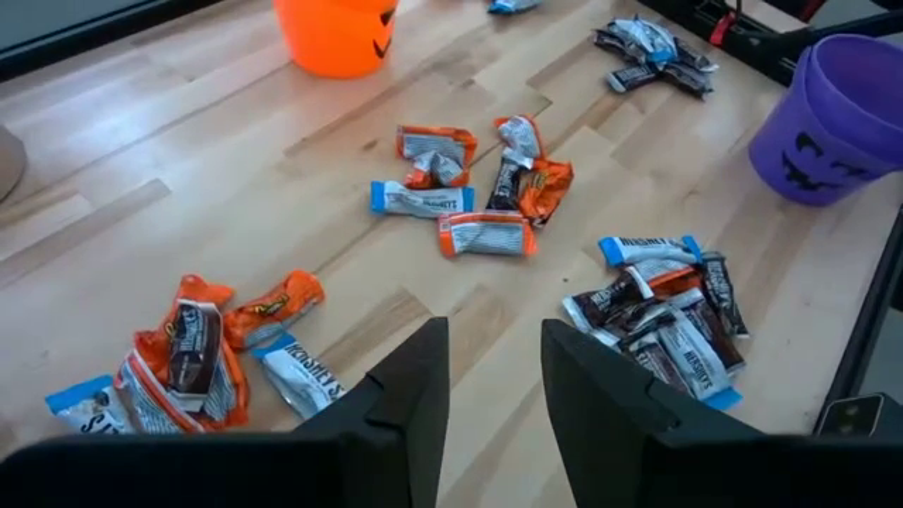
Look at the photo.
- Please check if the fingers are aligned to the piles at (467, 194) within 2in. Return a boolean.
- True
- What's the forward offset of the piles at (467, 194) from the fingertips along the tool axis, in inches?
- Roughly 12.3in.
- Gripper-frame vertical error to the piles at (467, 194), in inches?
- 1.2in down.
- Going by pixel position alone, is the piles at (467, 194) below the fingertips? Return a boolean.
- False.
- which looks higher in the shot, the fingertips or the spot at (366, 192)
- The spot at (366, 192).
